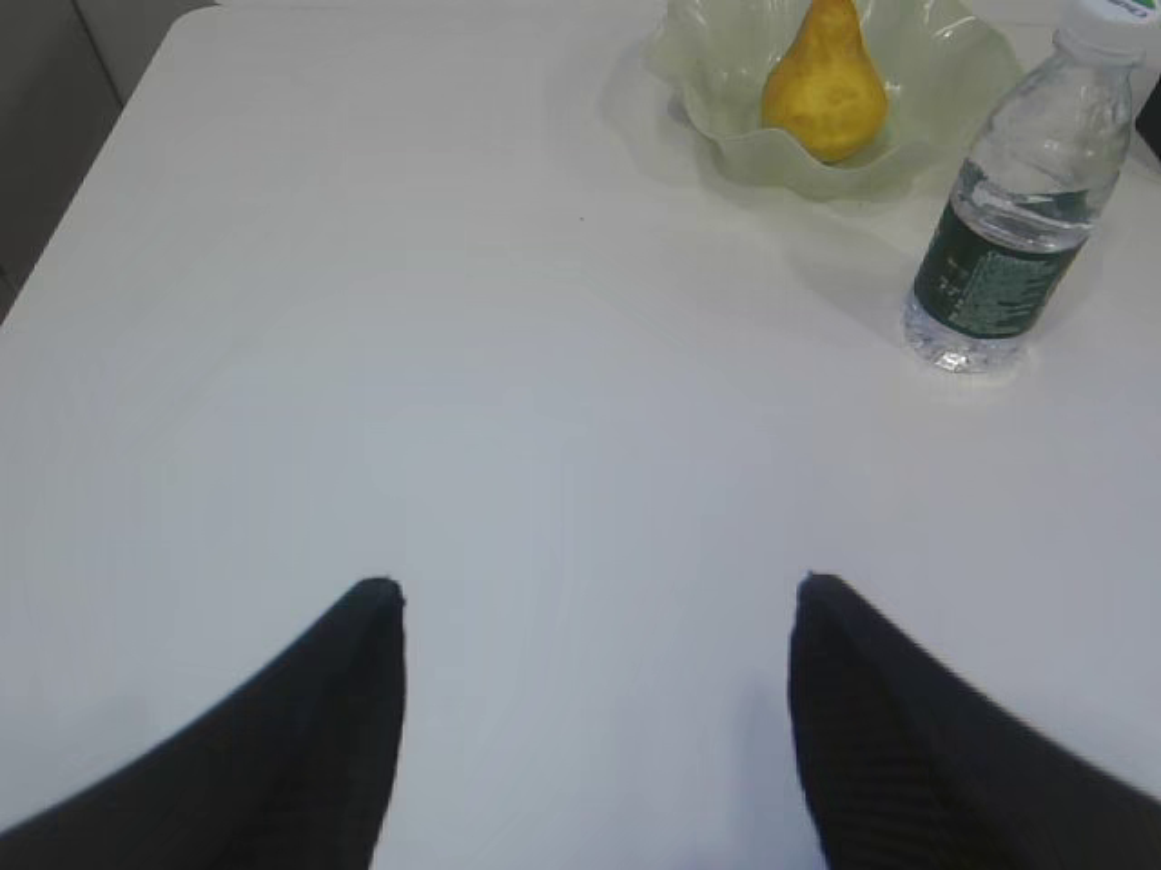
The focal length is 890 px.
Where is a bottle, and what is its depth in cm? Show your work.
Pixel: (1042, 167)
Edge pixels: (972, 145), (1100, 209)
Span in the image = sqrt((1100 - 972)**2 + (209 - 145)**2) = 143 px
Actual span ~ 5.7 cm
Depth = focal length * actual span / span in the image = 890 * 5.7 / 143 = 35.5 cm
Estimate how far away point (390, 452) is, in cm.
40.5
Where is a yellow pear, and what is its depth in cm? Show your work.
Pixel: (824, 95)
Edge pixels: (787, 52), (886, 110)
Span in the image = sqrt((886 - 787)**2 + (110 - 52)**2) = 115 px
Actual span ~ 6.5 cm
Depth = focal length * actual span / span in the image = 890 * 6.5 / 115 = 50.3 cm
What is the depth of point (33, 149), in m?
0.886
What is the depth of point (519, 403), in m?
0.423
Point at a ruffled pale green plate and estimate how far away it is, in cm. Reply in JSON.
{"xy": [946, 64], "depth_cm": 56.2}
